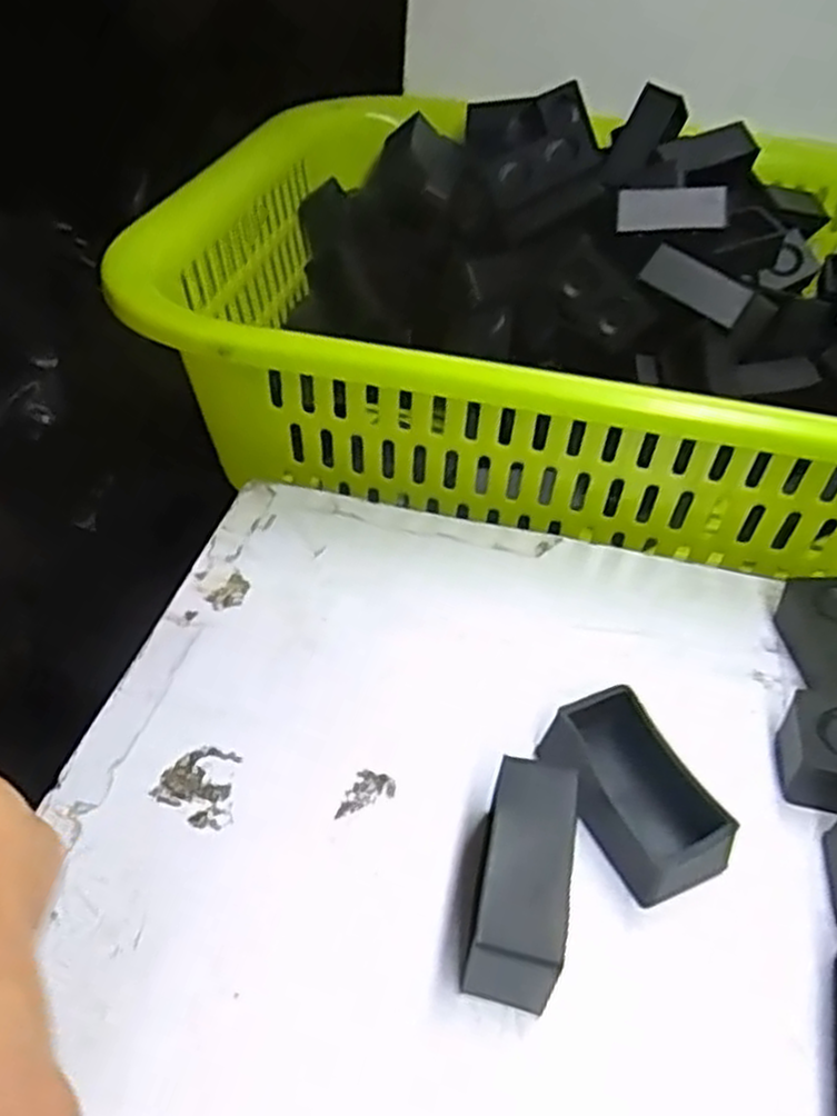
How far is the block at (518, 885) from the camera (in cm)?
16.8
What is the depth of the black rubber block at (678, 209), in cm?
32.1
